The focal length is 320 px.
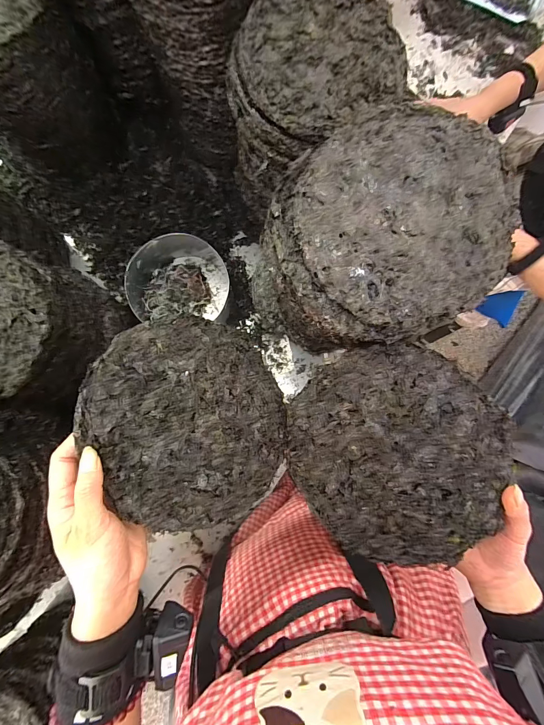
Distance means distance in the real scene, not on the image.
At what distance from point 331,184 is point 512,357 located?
4.619 ft

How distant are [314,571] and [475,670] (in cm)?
16.6

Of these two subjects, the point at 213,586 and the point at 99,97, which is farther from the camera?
the point at 99,97

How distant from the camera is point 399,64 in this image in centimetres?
38.4

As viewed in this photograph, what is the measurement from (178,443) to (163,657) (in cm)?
17.9

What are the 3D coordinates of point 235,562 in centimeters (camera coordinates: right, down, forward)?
(-5.0, 27.2, 43.3)

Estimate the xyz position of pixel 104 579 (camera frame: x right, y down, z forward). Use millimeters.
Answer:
(-127, 164, 241)

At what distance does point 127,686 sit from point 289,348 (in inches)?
19.97

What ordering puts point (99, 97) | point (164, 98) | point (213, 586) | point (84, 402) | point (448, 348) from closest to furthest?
point (84, 402) → point (213, 586) → point (99, 97) → point (164, 98) → point (448, 348)

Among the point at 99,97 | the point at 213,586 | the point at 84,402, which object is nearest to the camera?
the point at 84,402

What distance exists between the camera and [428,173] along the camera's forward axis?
0.946ft

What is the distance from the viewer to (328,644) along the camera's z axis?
0.819 feet

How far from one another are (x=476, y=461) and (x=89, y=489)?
32.6 centimetres

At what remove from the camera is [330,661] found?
227 millimetres

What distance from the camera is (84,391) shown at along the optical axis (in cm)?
27.4

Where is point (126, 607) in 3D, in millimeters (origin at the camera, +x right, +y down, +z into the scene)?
(-121, 205, 266)

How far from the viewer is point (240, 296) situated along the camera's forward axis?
2.122 ft

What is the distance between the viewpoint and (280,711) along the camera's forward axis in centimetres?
19.3

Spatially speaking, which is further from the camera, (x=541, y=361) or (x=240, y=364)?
(x=541, y=361)

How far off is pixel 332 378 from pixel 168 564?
518mm

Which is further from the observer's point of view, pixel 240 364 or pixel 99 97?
pixel 99 97

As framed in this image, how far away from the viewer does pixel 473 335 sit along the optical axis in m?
1.48

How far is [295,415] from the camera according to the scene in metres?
0.34
